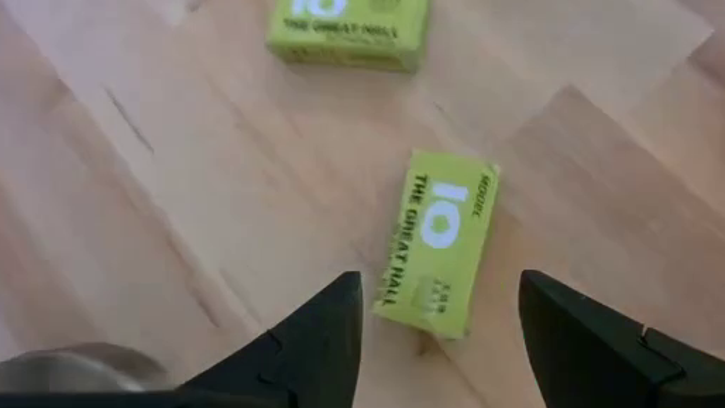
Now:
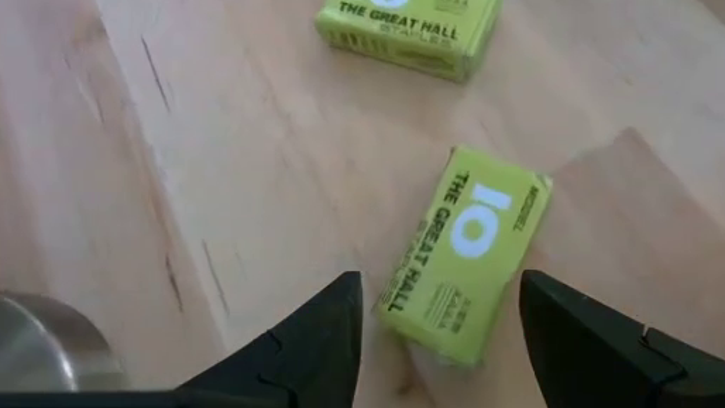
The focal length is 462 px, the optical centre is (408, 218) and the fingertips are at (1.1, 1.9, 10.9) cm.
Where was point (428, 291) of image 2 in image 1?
[412, 284]
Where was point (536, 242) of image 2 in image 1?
[504, 207]
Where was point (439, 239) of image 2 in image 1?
[412, 237]
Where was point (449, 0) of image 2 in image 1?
out of view
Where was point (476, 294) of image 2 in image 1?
[453, 278]
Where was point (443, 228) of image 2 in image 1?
[414, 226]
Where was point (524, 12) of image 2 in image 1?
out of view
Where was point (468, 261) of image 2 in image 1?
[441, 251]
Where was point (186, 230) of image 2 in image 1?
[203, 260]
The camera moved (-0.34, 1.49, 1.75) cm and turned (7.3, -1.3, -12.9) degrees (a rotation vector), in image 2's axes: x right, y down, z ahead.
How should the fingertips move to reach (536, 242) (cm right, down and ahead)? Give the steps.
Match in image 1: (504, 207)
Lens distortion: small
Corrected for the turn = (504, 207) rotated by (-7.3, 1.3, 12.9) degrees = (509, 289)
Parallax in y = 289 - 242 = 47 px
Pixels from centre = 289 - 218 = 71 px
Depth = (focal length * move down - pixels from centre * move ahead) / parallax = (462 * 1.49 - 71 * 1.75) / 47 = (688.38 - 124.25) / 47 = 564.13 / 47 = 12.0 cm
Right of the camera = (x - centre x) * depth / focal length = (536 - 408) * 12.0 / 462 = 3.3 cm
Down from the camera = (y - centre y) * depth / focal length = (242 - 218) * 12.0 / 462 = 0.6 cm
From the fingertips = (right, down, depth) - fingertips = (3.3, 0.6, 12.0) - (1.1, 1.9, 10.9) = (2.2, -1.3, 1.1) cm
Between the fingers? maybe
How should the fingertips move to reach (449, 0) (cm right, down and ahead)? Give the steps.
Match in image 1: out of view, so can't triangulate
Depth by eye: about 14.0 cm
Right of the camera = (x - centre x) * depth / focal length = (449 - 408) * 14.0 / 462 = 1.2 cm
Down from the camera = (y - centre y) * depth / focal length = (0 - 218) * 14.0 / 462 = -6.6 cm
From the fingertips = (right, down, depth) - fingertips = (1.2, -6.6, 14.0) - (1.1, 1.9, 10.9) = (0.1, -8.5, 3.1) cm
Between the fingers? no
